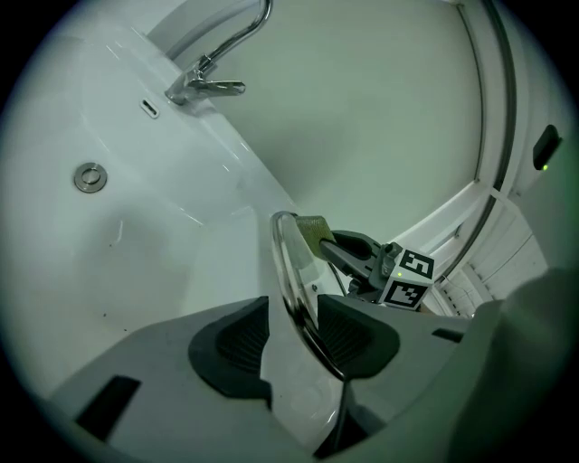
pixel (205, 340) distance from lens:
4.0cm
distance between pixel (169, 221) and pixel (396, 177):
94.6cm
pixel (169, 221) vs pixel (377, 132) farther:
Pixel (377, 132)
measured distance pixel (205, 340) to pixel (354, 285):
24.5cm
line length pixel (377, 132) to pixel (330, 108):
23.9cm
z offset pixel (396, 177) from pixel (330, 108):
23.6cm
